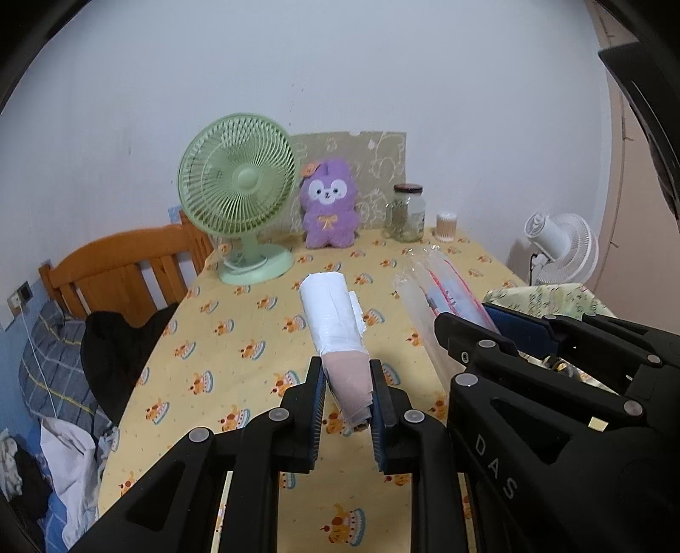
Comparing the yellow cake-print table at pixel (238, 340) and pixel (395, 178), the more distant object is pixel (395, 178).
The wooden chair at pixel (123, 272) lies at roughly 0.645 m from the camera.
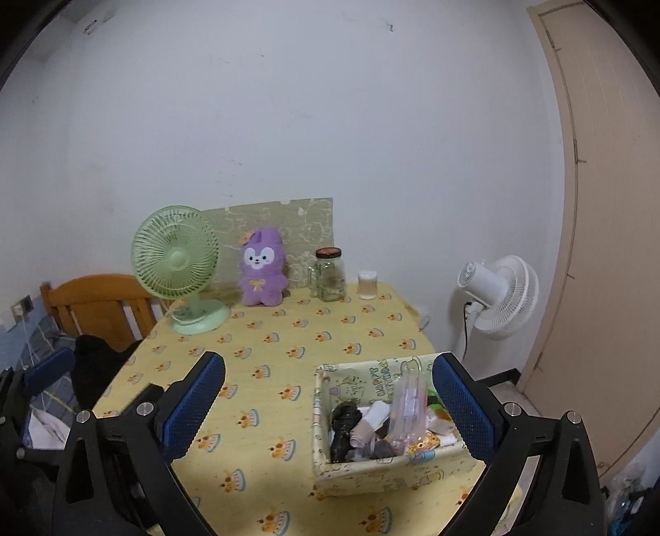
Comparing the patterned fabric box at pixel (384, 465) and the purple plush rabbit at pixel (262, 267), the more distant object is the purple plush rabbit.
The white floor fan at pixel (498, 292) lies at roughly 0.662 m from the camera.
